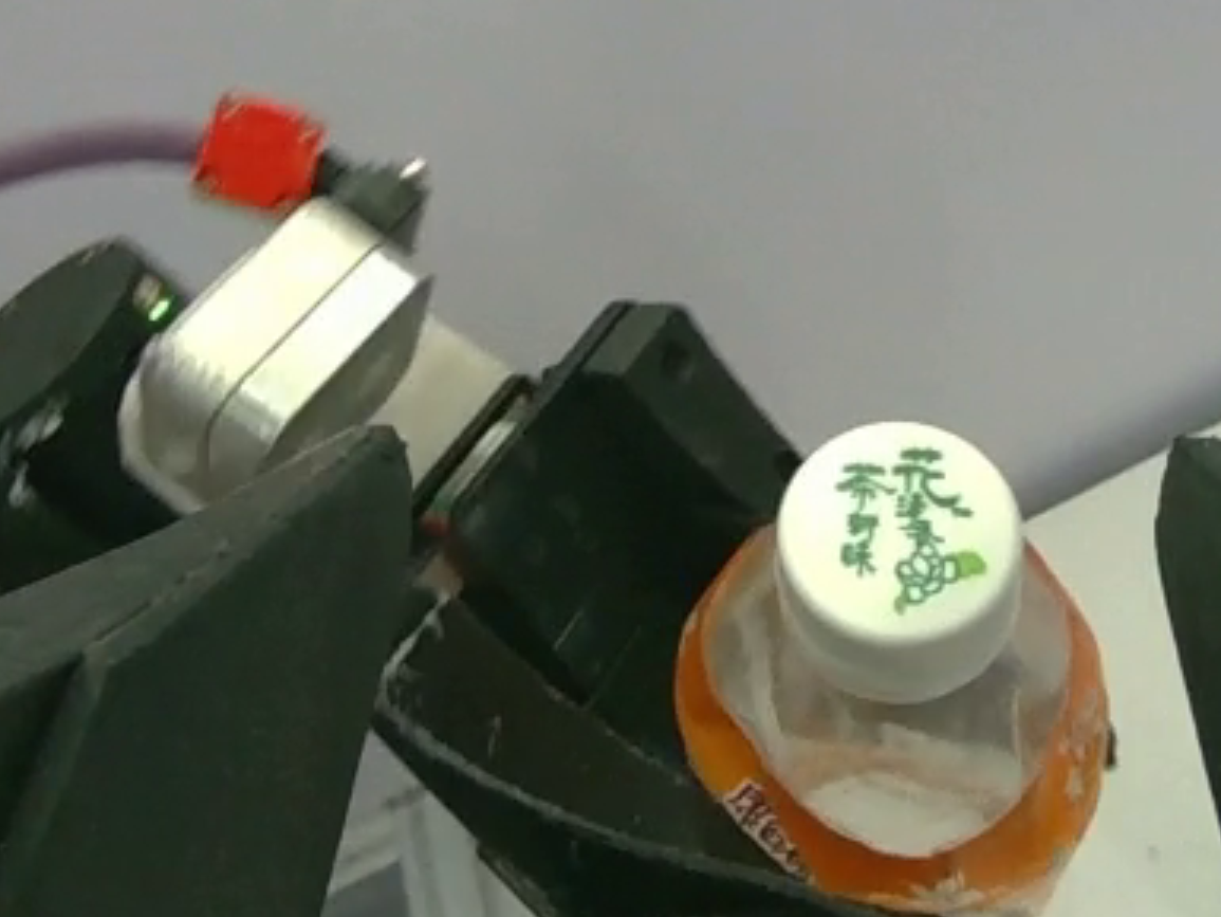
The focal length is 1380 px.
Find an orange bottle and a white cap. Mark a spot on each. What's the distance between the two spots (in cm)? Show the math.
Orange bottle: at (889, 648), depth ≈ 16.3 cm
White cap: at (899, 506), depth ≈ 16.8 cm
Offset across the image ≈ 1.6 cm
Depth offset = 16.8 - 16.3 = 0.5 cm
Straight-line distance = √(offset across the image² + depth offset²) = √(1.6² + 0.5²) = 1.7 cm
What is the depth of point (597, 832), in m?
0.229
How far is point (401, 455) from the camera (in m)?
0.147
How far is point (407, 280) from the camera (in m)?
0.223
